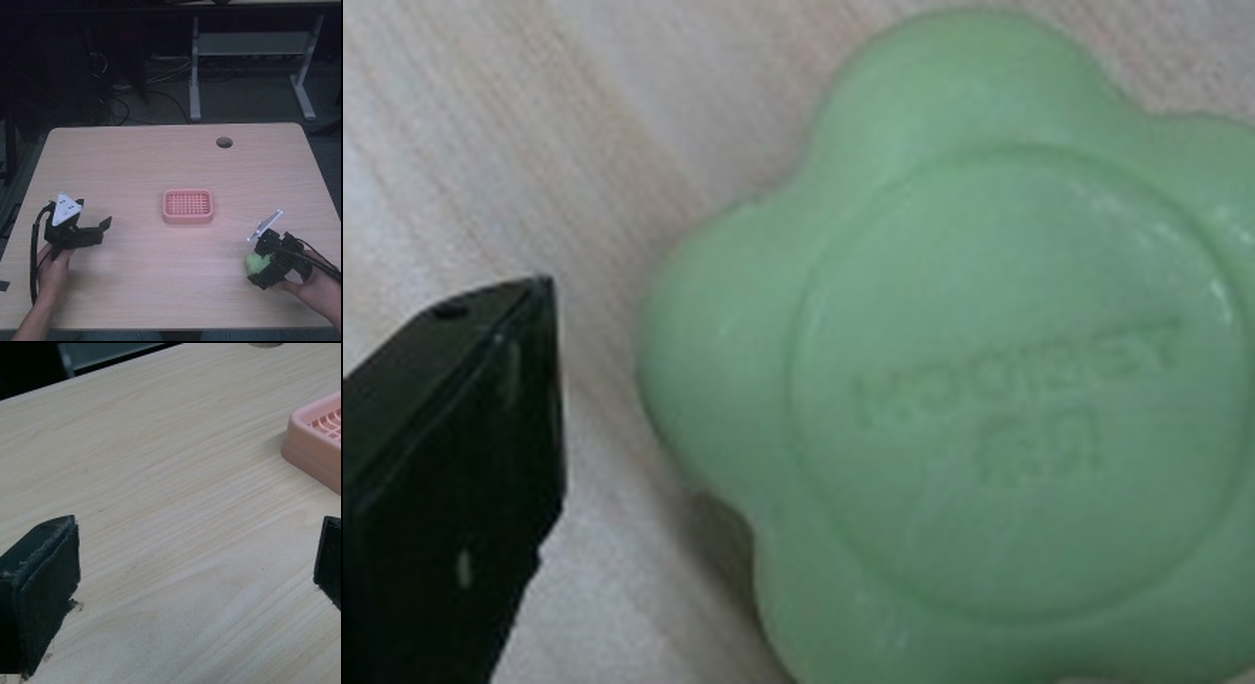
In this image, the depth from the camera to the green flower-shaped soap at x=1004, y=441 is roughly 9 centimeters.
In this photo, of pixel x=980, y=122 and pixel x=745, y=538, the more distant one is pixel x=745, y=538.
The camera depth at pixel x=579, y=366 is 12 centimeters.
